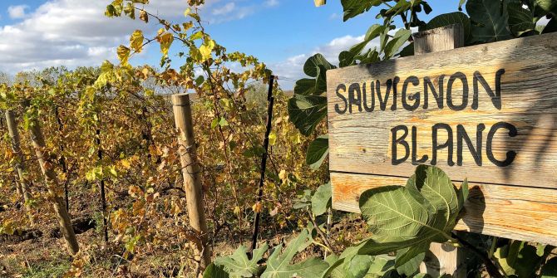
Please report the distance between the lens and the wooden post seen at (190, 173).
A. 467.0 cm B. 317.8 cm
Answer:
A
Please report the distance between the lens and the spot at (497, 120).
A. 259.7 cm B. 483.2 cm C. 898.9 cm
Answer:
A
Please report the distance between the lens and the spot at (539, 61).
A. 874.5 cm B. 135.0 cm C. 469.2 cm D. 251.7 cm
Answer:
D
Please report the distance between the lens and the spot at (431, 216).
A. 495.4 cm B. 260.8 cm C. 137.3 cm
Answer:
B
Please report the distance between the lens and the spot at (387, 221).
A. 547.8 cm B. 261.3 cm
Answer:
B
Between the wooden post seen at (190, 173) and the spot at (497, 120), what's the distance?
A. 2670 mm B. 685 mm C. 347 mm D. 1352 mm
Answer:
A
